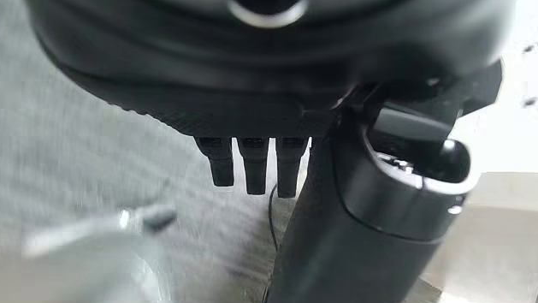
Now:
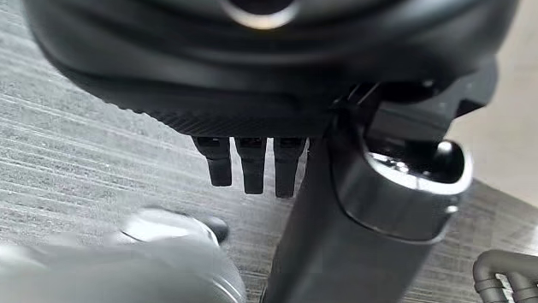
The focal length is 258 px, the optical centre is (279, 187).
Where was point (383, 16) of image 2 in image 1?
on the gripper
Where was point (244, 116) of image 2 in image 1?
on the gripper
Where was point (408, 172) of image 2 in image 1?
on the gripper
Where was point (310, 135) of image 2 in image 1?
on the gripper
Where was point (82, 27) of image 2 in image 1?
on the gripper
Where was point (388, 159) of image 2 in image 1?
on the gripper
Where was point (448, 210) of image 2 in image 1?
on the gripper
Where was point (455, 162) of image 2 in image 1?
on the gripper
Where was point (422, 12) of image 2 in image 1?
on the gripper
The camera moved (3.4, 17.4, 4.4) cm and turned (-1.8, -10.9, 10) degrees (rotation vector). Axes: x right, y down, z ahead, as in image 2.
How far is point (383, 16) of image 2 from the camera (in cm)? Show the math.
Match in image 1: it moves with the camera, so can't triangulate
Estimated depth ≈ 4.0 cm
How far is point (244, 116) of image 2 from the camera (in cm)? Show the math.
Match in image 1: it moves with the camera, so can't triangulate
Estimated depth ≈ 6.6 cm
